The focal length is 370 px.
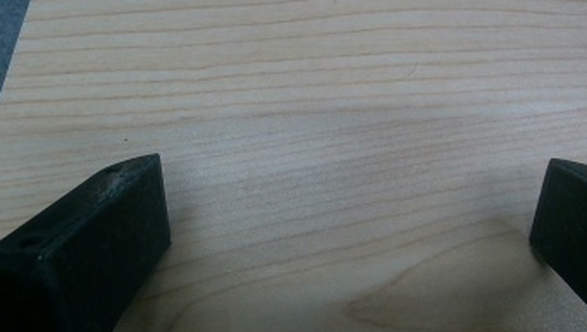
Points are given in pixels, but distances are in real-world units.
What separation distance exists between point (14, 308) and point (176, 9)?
0.107 metres

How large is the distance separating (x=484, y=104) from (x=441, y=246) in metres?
0.048

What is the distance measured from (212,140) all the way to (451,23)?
0.089 metres

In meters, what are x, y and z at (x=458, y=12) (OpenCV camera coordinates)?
(0.058, -0.053, 0.125)

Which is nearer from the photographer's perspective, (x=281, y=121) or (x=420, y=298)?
(x=420, y=298)

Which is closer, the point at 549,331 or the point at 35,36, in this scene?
the point at 549,331

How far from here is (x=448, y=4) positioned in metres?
0.127

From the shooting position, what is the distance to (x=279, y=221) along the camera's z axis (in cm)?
10.0

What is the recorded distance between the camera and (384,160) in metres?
0.105

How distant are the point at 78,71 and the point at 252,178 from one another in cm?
7.0

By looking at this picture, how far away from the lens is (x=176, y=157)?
0.358 feet

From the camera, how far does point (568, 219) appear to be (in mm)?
73

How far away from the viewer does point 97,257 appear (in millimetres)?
65

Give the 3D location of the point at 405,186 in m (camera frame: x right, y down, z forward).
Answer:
(0.031, 0.006, 0.102)

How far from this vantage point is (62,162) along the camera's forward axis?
0.363 feet

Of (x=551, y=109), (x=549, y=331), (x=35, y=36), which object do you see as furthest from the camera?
(x=35, y=36)

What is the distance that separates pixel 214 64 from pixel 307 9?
38 millimetres

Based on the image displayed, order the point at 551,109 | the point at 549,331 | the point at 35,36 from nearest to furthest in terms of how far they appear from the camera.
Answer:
the point at 549,331, the point at 551,109, the point at 35,36

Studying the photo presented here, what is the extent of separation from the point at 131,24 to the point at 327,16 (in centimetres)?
6.8

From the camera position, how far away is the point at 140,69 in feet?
0.402

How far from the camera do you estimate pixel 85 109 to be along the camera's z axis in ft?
0.386

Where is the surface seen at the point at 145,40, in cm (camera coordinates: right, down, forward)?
(-4.9, -4.2, 12.7)
